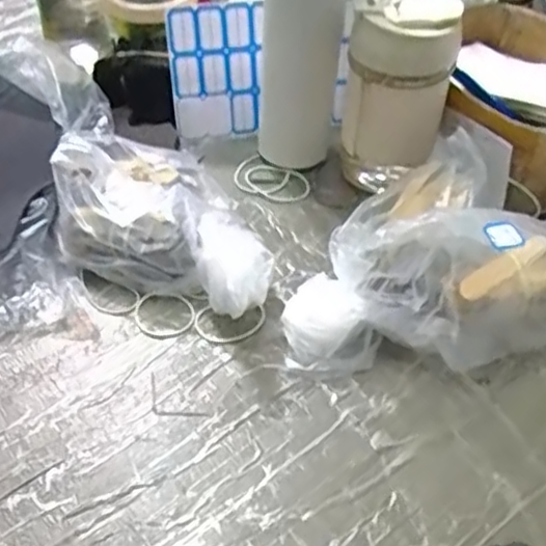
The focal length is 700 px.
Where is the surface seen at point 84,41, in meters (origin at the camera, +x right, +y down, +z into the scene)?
(-0.203, -0.250, 0.757)

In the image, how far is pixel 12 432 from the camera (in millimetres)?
444

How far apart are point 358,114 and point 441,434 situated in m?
0.256

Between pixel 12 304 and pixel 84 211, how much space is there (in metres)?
0.088

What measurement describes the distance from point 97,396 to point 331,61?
1.094 ft

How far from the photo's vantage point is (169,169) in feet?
1.856

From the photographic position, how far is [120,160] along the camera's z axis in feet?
1.877

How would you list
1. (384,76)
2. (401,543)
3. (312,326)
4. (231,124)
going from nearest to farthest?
(401,543) < (312,326) < (384,76) < (231,124)

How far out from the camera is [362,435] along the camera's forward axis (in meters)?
0.451

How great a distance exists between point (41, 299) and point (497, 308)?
1.060 ft

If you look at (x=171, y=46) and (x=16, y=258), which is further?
(x=171, y=46)

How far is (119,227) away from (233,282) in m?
0.106

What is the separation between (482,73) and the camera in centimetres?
63.2

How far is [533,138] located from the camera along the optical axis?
541 millimetres

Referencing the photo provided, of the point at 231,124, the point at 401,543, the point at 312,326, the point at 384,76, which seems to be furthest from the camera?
the point at 231,124

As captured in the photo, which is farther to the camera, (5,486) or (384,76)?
(384,76)

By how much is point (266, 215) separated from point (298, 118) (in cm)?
9.5

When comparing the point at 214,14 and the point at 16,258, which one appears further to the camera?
the point at 214,14

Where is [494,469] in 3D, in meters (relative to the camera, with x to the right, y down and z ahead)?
(0.137, 0.121, 0.437)

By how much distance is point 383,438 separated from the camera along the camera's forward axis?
451 mm

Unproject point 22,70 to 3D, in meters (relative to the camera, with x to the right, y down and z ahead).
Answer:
(-0.226, -0.183, 0.632)

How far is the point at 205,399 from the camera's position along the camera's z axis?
0.466 m

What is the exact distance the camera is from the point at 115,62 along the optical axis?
66.4cm
